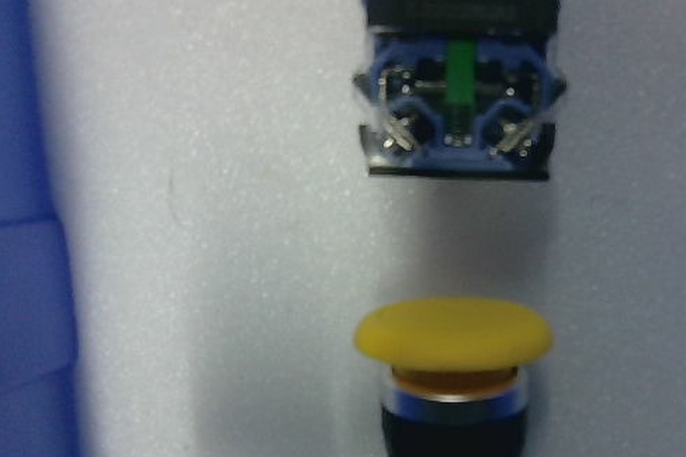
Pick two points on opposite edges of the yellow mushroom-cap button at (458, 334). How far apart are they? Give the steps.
Real size ≈ 4.2 cm
Edge pixels: (356, 334), (551, 334)
Size in the image = 551 − 356 = 195 px
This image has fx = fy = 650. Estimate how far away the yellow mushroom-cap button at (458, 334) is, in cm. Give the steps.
Distance = focal length × real size ÷ size in the image = 650 × 4.2 ÷ 195 = 14.0 cm
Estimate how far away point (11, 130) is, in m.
0.134
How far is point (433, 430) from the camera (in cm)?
12.4
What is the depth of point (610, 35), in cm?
14.0
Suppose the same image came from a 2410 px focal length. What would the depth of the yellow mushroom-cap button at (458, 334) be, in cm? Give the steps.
Distance = focal length × real size ÷ size in the image = 2410 × 4.2 ÷ 195 = 51.9 cm
